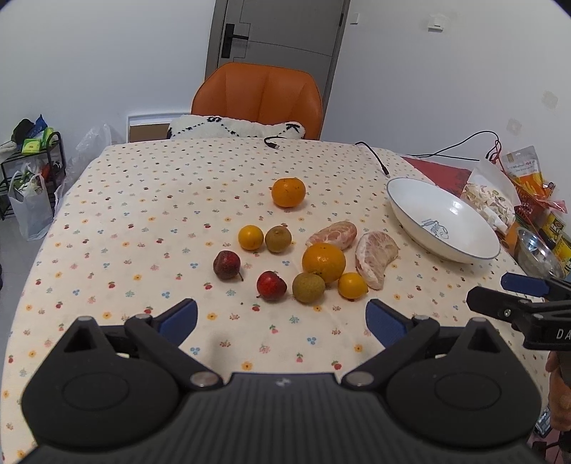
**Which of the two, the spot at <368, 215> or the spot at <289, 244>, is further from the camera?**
The spot at <368, 215>.

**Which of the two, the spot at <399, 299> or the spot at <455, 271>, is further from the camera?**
The spot at <455, 271>.

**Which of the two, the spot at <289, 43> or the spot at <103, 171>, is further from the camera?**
The spot at <289, 43>.

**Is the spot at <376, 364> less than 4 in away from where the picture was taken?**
Yes.

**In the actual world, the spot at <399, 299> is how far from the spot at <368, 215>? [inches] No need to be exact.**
Around 6 in.

